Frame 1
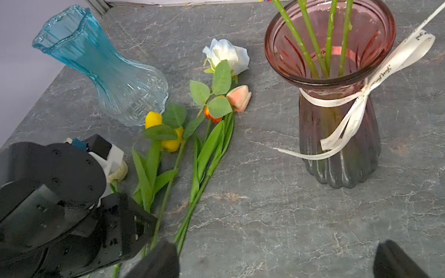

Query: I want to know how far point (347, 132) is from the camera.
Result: Measured from the camera, point (347, 132) is 0.218 m away.
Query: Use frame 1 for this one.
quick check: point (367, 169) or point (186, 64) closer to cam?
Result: In the comparison between point (367, 169) and point (186, 64), the closer to the camera is point (367, 169).
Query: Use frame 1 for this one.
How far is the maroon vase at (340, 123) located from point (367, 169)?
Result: The Euclidean distance from the maroon vase at (340, 123) to point (367, 169) measures 0.112 m.
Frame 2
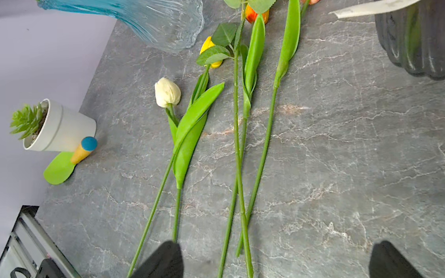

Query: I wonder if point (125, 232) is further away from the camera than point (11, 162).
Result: No.
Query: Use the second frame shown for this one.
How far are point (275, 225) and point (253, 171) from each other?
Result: The vector from point (275, 225) to point (253, 171) has a length of 0.061 m.
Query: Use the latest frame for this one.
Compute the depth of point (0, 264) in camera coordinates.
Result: Point (0, 264) lies at roughly 0.705 m from the camera.
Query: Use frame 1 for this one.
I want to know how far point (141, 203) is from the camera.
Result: The range from the camera to point (141, 203) is 0.441 m.
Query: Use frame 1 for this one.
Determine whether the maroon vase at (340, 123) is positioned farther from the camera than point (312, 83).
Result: Yes.
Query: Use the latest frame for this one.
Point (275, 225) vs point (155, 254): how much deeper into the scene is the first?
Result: Depth-wise, point (275, 225) exceeds point (155, 254) by 0.182 m.
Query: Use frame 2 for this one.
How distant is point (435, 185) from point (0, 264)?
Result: Straight-line distance, point (0, 264) to point (435, 185): 0.839 m.
